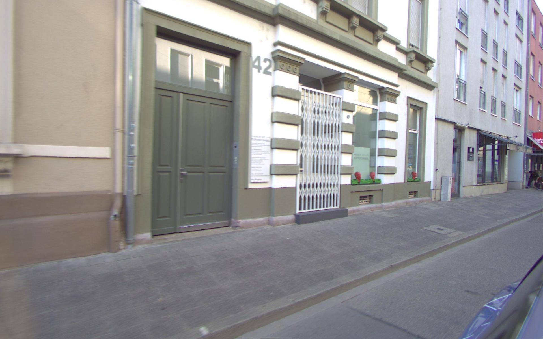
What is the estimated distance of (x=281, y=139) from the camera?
5877 mm

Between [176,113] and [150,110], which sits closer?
[150,110]

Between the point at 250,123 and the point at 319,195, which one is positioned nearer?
the point at 250,123

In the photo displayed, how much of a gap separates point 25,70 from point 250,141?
345cm

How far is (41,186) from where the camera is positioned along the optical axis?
3696 millimetres

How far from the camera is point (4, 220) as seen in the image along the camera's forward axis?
11.1 ft

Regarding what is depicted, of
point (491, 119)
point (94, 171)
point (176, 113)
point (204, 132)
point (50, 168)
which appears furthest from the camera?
point (491, 119)

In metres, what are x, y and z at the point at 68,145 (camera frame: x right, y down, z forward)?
(-2.74, -0.27, 3.85)

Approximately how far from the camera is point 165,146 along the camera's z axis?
483 cm

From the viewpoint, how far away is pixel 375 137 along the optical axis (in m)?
8.72

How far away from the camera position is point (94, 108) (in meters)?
4.02

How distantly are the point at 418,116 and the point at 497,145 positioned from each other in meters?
8.94

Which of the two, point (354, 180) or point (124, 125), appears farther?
point (354, 180)

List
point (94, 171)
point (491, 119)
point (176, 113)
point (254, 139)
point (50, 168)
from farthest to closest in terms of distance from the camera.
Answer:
point (491, 119), point (254, 139), point (176, 113), point (94, 171), point (50, 168)

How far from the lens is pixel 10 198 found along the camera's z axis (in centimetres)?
348

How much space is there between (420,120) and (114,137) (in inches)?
394

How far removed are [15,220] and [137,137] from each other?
178 cm

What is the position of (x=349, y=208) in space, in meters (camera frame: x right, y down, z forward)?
(2.13, 1.07, 7.32)

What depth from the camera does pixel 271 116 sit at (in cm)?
595

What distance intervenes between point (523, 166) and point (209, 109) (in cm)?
2274

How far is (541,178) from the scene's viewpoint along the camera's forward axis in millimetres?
19465

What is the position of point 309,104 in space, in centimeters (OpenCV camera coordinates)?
(106, -153, 716)

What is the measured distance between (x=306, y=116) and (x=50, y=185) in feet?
15.9
